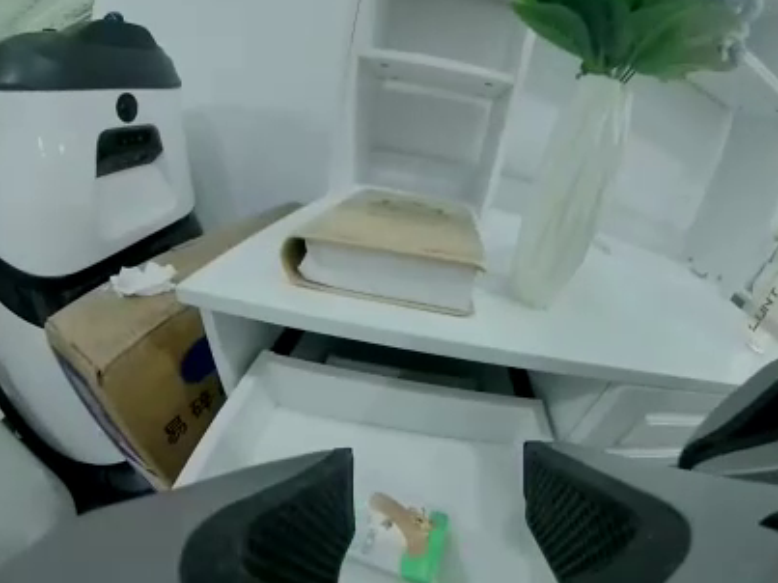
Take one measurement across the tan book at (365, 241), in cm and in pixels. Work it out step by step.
Physical size: about 14.8 cm
Endpoints: (297, 229), (483, 264)
Size in the image = sqrt((483 - 297)^2 + (264 - 229)^2) = 189 px
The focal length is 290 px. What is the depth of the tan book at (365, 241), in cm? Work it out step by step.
Distance from the camera = focal length * physical size / size in the image = 290 * 14.8 / 189 = 22.7 cm
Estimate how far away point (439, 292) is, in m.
0.229
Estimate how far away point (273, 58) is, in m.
0.532
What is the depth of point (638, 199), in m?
0.689
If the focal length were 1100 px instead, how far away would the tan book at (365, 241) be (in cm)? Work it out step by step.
Distance from the camera = focal length * physical size / size in the image = 1100 * 14.8 / 189 = 86.1 cm
